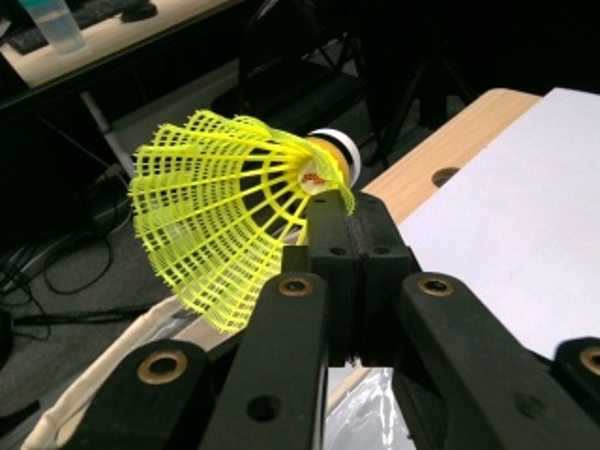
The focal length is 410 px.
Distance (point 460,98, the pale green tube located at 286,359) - no pale green tube visible
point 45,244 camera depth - 1.67 meters
